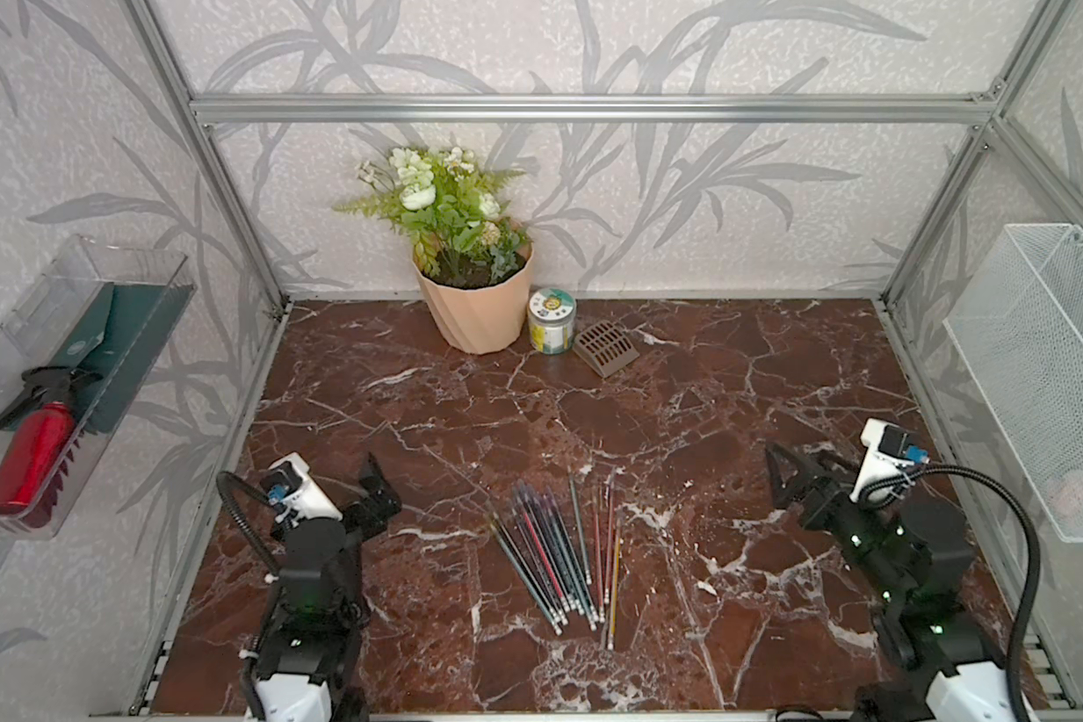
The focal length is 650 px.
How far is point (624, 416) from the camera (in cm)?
106.4
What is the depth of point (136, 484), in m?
0.88
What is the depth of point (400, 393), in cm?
109.6
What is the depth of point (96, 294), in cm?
78.8
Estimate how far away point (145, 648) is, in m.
0.88
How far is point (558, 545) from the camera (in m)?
0.91
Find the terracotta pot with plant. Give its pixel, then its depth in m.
(472, 262), 1.062 m
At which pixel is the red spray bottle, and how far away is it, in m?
(25, 487), 0.571 m
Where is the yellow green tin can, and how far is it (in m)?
(552, 311), 1.096 m
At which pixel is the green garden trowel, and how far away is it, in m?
(121, 335), 0.751 m
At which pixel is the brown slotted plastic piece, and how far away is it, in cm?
(602, 347), 112.9 cm
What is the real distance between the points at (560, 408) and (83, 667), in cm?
70.7
